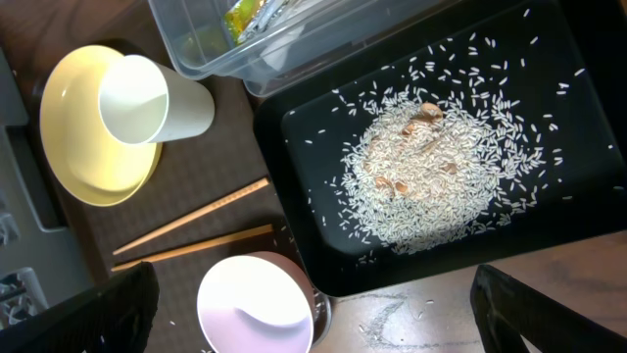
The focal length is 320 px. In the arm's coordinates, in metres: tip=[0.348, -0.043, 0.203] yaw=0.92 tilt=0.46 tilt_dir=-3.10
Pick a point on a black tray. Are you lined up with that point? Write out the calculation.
Black tray: at (580, 28)
Going straight down, the gripper lands at: (380, 195)
Offset right in the picture ≈ 0.143 m
Offset up in the picture ≈ 0.132 m
Picture right, in the arm's axes = (cos(yaw), sin(yaw)) = (cos(0.92), sin(0.92)) = (0.606, 0.796)
Picture up, in the arm's axes = (-sin(yaw), cos(yaw)) = (-0.796, 0.606)
Move = offset right × picture right + offset up × picture up = 0.143 × (0.606, 0.796) + 0.132 × (-0.796, 0.606) = (-0.018, 0.194) m
Goal = tip + move = (0.348, -0.043) + (-0.018, 0.194) = (0.330, 0.151) m
Length of the move = √((-0.018)² + 0.194²) = 0.195 m
Lined up (within 0.02 m)? 0.195 ≥ 0.02, so no
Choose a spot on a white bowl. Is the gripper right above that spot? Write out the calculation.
White bowl: at (256, 292)
Going straight down, the gripper lands at: (380, 195)
Offset right in the picture ≈ -0.127 m
Offset up in the picture ≈ -0.111 m
Picture right, in the arm's axes = (cos(yaw), sin(yaw)) = (cos(0.92), sin(0.92)) = (0.606, 0.796)
Picture up, in the arm's axes = (-sin(yaw), cos(yaw)) = (-0.796, 0.606)
Move = offset right × picture right + offset up × picture up = -0.127 × (0.606, 0.796) + (-0.111) × (-0.796, 0.606) = (0.011, -0.168) m
Goal = tip + move = (0.348, -0.043) + (0.011, -0.168) = (0.359, -0.211) m
Length of the move = √(0.011² + (-0.168)²) = 0.168 m
Lined up (within 0.02 m)? 0.168 ≥ 0.02, so no
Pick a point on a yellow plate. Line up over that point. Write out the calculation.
Yellow plate: at (103, 168)
Going straight down, the gripper lands at: (380, 195)
Offset right in the picture ≈ -0.336 m
Offset up in the picture ≈ 0.017 m
Picture right, in the arm's axes = (cos(yaw), sin(yaw)) = (cos(0.92), sin(0.92)) = (0.606, 0.796)
Picture up, in the arm's axes = (-sin(yaw), cos(yaw)) = (-0.796, 0.606)
Move = offset right × picture right + offset up × picture up = -0.336 × (0.606, 0.796) + 0.017 × (-0.796, 0.606) = (-0.217, -0.257) m
Goal = tip + move = (0.348, -0.043) + (-0.217, -0.257) = (0.131, -0.300) m
Length of the move = √((-0.217)² + (-0.257)²) = 0.336 m
Lined up before the move (within 0.02 m)? 0.336 ≥ 0.02, so no
